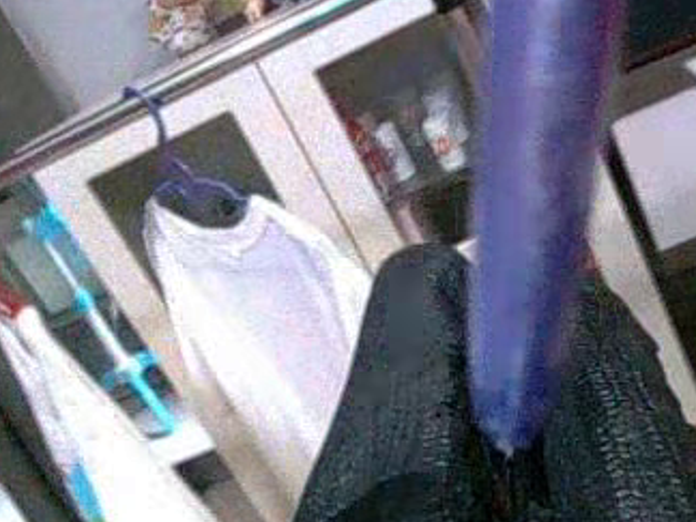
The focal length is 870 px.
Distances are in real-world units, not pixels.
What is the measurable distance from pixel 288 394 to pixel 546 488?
754 mm

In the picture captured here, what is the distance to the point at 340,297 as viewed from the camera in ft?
2.136

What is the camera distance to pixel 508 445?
0.216 feet

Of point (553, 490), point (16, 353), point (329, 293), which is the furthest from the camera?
point (16, 353)

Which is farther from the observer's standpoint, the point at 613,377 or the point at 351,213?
the point at 351,213

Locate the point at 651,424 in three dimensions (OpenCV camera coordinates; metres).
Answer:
(0.024, 0.013, 0.067)

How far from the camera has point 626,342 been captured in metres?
0.077

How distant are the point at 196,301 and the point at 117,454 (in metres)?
0.177

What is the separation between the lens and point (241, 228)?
2.303 ft

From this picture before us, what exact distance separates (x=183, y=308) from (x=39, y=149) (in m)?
0.210

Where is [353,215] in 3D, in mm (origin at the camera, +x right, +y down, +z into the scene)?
(7, -61, 1180)

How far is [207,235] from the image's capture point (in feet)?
2.457

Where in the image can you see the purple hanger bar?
(542,41)

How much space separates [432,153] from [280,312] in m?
0.489

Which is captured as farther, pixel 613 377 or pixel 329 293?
pixel 329 293

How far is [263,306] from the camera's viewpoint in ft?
2.458

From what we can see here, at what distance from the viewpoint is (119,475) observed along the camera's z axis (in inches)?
27.98

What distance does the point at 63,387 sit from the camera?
2.330ft
